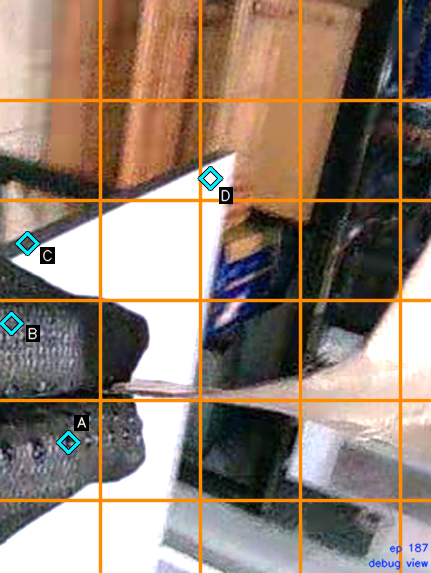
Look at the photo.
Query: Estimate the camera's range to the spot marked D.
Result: I'd estimate 649 mm.
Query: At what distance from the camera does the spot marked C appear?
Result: About 420 mm from the camera.
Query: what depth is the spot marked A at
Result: Approximately 74 mm.
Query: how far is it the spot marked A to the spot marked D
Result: roughly 586 mm
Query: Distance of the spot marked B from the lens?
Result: 63 mm from the camera.
